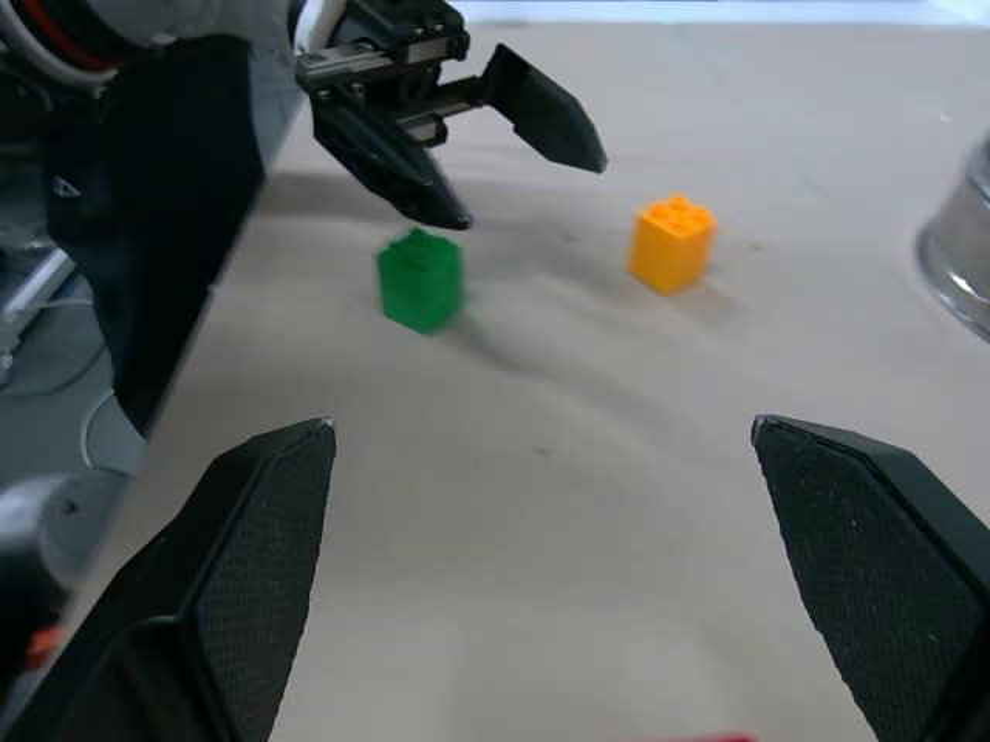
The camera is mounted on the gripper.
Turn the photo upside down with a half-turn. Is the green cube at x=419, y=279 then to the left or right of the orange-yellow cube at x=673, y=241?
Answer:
right
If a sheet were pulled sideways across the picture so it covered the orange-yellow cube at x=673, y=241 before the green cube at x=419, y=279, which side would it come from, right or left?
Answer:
right
